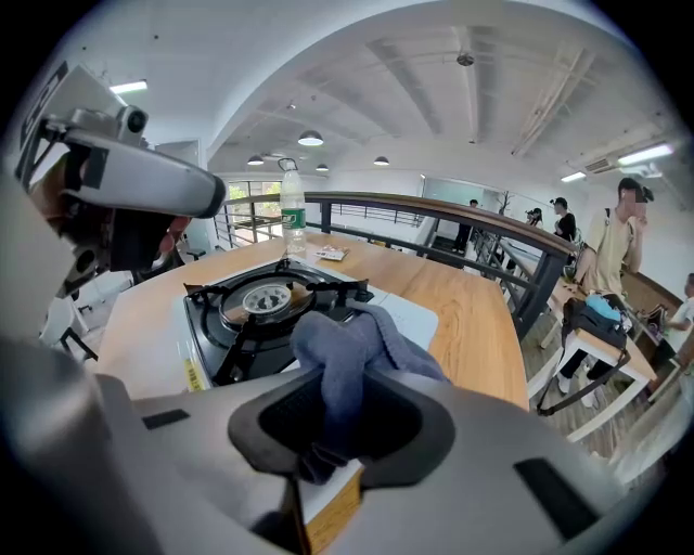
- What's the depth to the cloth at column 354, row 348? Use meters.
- Approx. 0.098 m.
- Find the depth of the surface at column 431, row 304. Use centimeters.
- Approx. 36.2 cm.
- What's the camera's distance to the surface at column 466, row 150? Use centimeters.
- Approx. 340.9 cm.
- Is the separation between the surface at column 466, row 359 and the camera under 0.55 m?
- Yes.
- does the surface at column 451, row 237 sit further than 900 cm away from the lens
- No.
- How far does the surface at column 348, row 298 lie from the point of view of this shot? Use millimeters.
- Approx. 218 mm.
